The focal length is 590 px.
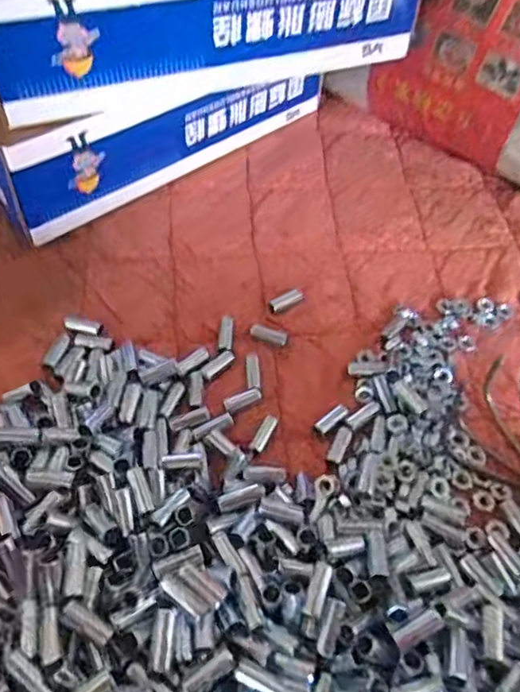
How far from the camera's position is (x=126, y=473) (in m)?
0.424

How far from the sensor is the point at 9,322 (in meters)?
0.541

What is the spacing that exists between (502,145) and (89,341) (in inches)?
17.72

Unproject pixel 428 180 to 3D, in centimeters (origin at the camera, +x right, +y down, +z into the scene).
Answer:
(19.1, -18.8, 66.4)

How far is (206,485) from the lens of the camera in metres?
0.449

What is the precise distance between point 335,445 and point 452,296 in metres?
0.207

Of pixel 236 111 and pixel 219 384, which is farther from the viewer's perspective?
pixel 236 111

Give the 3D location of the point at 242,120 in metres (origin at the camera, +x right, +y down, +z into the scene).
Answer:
(-0.020, -0.251, 0.652)

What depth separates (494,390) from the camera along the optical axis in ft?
1.709

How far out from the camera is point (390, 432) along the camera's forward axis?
0.482 metres

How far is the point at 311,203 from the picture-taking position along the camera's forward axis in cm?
63.7

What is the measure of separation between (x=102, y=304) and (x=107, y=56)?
0.214 m

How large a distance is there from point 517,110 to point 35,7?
17.17 inches

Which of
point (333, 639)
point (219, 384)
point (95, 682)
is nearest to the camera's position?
point (95, 682)

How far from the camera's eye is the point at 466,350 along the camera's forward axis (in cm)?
54.0

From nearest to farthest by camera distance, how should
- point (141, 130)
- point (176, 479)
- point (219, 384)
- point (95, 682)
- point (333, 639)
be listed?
1. point (95, 682)
2. point (333, 639)
3. point (176, 479)
4. point (219, 384)
5. point (141, 130)

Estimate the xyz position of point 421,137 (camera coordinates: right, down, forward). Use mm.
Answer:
(190, -246, 688)

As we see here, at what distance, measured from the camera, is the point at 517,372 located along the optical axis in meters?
0.521

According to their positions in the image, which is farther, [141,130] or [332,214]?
[332,214]

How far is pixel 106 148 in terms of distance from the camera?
0.552 metres

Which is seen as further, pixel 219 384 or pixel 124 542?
pixel 219 384

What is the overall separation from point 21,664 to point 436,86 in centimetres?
60.2

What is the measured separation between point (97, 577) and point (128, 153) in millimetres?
386
